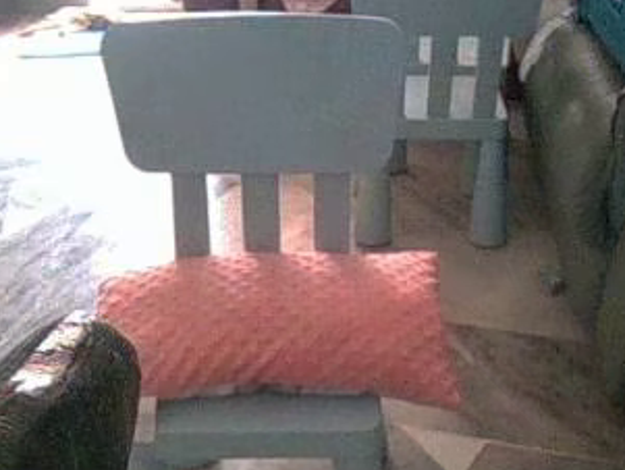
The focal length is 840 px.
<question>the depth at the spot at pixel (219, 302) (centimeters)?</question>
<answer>The depth is 98.1 centimeters.</answer>
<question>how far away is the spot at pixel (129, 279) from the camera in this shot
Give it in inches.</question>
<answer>The camera is 41.7 inches from the spot at pixel (129, 279).</answer>
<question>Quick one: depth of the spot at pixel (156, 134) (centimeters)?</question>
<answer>107.8 centimeters or so.</answer>
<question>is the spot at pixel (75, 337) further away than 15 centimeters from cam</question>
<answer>no</answer>
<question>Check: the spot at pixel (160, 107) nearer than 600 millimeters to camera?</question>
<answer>no</answer>
